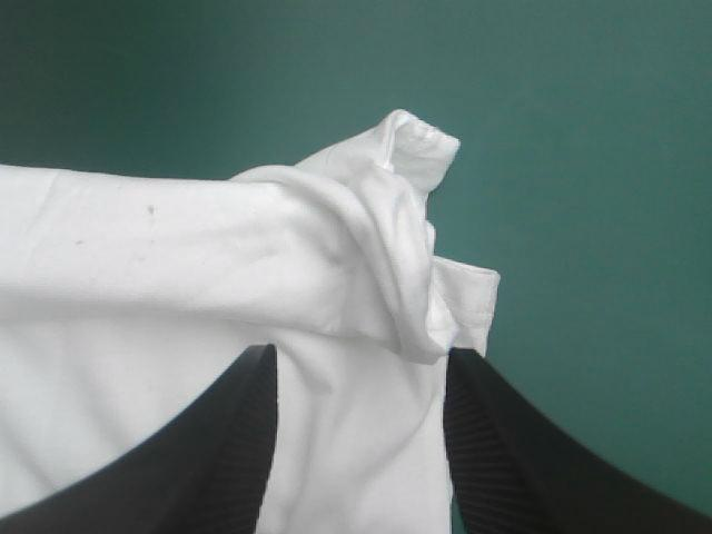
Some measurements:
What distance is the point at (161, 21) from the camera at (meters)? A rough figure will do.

approximately 0.23 m

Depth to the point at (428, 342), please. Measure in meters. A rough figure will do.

approximately 0.21 m

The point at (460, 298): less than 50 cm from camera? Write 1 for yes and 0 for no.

1

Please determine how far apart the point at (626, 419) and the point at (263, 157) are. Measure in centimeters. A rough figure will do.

approximately 18 cm

